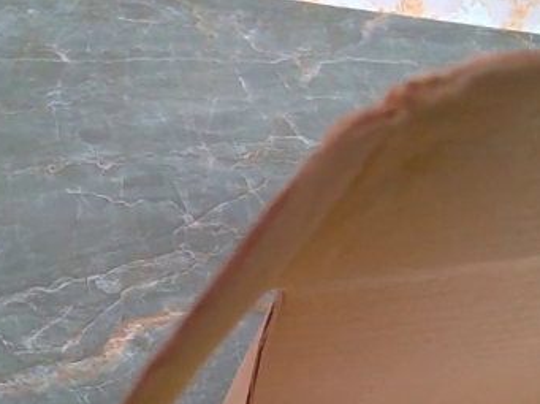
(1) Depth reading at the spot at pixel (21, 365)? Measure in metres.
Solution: About 0.209 metres.
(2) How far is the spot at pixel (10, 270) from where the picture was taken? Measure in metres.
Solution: About 0.238 metres.
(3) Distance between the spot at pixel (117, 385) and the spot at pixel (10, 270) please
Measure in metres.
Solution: About 0.069 metres.
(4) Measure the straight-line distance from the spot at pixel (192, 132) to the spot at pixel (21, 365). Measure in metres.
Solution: About 0.146 metres.
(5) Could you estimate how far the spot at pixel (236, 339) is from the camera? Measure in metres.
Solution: About 0.229 metres.
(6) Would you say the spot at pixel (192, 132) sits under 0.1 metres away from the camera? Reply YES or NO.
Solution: NO.
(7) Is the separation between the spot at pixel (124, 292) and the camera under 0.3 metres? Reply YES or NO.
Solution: YES.
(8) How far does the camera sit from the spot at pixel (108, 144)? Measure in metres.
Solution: About 0.299 metres.
